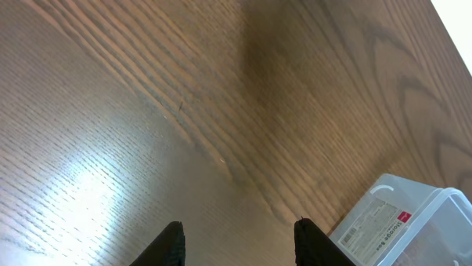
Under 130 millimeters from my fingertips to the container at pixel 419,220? no
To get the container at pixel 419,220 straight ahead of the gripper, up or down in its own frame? down
